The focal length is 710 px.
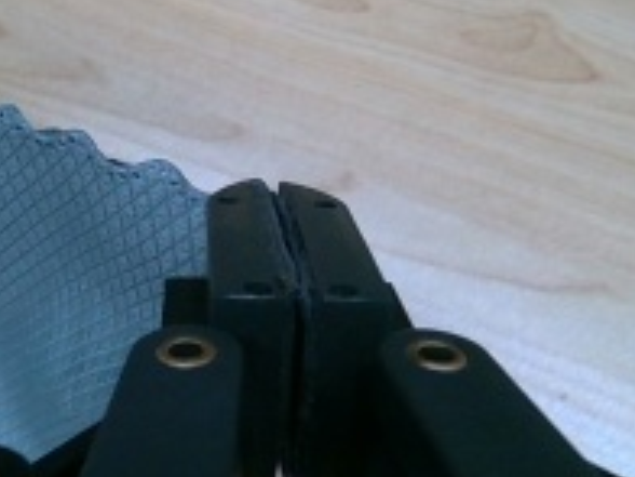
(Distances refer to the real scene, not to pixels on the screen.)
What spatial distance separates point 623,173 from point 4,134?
15.3cm

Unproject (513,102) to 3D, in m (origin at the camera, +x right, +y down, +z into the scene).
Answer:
(0.052, -0.037, 0.202)

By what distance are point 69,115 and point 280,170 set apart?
0.063 meters

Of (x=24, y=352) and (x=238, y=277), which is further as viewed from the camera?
(x=24, y=352)

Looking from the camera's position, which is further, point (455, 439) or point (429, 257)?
point (429, 257)

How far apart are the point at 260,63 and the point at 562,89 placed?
8.4 centimetres

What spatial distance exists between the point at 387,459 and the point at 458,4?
173 millimetres

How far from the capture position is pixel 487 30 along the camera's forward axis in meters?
0.213

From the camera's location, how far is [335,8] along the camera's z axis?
215mm

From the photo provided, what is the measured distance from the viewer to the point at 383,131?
19.5 centimetres

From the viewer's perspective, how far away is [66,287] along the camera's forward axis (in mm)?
124

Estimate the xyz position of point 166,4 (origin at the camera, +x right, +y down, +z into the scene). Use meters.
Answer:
(-0.047, -0.073, 0.213)

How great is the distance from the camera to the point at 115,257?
0.368ft

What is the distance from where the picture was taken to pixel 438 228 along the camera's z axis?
0.183 m

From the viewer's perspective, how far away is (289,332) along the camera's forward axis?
0.079 metres

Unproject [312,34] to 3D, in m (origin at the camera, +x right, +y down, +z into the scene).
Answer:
(-0.002, -0.061, 0.210)

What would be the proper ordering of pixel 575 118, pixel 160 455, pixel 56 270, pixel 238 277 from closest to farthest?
pixel 160 455, pixel 238 277, pixel 56 270, pixel 575 118

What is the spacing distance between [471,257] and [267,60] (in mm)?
81

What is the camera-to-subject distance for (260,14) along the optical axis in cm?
21.3

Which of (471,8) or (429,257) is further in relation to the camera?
(471,8)

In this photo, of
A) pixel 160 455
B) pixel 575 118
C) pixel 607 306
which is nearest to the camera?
pixel 160 455

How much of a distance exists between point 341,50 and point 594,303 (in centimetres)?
9.6

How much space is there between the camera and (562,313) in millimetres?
175
